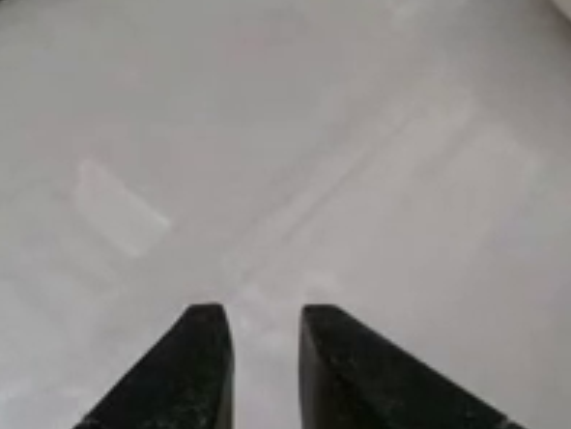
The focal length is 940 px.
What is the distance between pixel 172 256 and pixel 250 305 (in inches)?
1.82

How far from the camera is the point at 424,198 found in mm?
535

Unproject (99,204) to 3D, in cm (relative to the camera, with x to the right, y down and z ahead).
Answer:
(-9.6, -0.5, 47.6)

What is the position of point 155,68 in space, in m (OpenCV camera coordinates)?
(-0.077, -0.085, 0.537)

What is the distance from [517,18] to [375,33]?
108mm

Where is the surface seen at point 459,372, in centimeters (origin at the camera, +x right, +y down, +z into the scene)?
(8.4, 7.8, 47.9)

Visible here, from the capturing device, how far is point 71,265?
45.2cm

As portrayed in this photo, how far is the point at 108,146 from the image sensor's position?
499 mm

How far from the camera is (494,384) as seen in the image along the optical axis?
48.1 cm

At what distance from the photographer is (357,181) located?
0.529 m

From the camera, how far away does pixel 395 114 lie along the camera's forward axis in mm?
566

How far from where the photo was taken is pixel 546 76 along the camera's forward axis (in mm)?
618

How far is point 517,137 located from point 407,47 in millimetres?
88

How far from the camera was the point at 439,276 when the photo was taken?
509mm

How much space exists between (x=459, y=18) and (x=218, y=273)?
26.7 centimetres

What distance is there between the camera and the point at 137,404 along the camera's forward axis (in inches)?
3.10
